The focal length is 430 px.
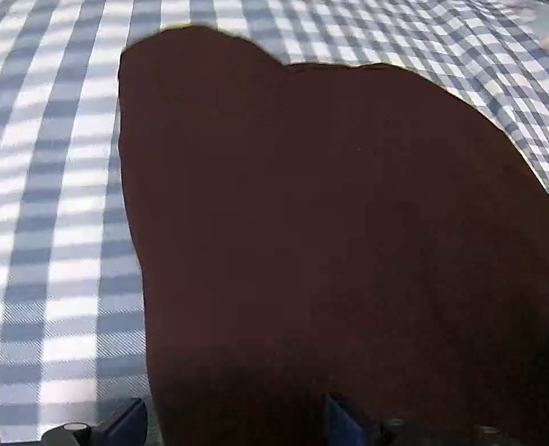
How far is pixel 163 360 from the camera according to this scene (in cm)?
16.9

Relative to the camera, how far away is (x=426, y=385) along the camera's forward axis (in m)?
0.186

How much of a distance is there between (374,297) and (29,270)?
180 mm

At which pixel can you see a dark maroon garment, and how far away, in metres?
(342,228), 0.228 metres

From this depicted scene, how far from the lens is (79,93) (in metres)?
0.285

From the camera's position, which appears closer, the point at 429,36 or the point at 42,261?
the point at 42,261

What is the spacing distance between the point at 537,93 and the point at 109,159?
516mm

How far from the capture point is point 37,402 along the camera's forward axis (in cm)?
15.8

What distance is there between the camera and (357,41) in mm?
409

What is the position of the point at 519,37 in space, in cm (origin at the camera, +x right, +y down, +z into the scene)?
(39.8, -32.1, 56.2)

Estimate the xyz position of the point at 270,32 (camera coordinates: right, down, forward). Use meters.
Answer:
(0.000, -0.185, 0.381)

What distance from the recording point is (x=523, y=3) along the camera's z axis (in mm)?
671

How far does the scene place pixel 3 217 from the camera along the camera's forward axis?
0.212 m

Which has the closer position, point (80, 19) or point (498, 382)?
point (498, 382)

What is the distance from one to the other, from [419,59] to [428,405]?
1.209 feet

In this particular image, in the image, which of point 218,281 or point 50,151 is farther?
point 50,151

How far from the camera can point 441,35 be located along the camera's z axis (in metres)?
0.485

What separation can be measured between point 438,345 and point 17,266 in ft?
0.743
